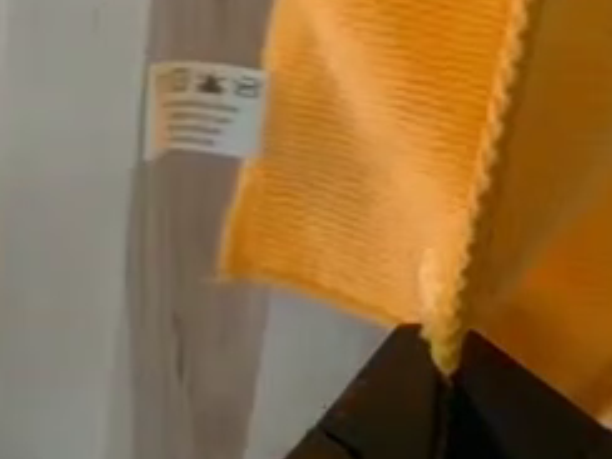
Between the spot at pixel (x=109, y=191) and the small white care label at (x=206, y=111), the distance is 1.5 inches.
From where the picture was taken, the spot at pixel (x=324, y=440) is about 2.9 inches away.
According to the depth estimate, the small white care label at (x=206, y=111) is 7.7 inches from the camera.
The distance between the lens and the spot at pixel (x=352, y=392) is 3.3 inches.
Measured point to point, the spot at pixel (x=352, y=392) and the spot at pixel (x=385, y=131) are 3.8 inches apart.
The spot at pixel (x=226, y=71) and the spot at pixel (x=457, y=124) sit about 2.4 inches from each other.
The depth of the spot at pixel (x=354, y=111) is 6.9 inches.
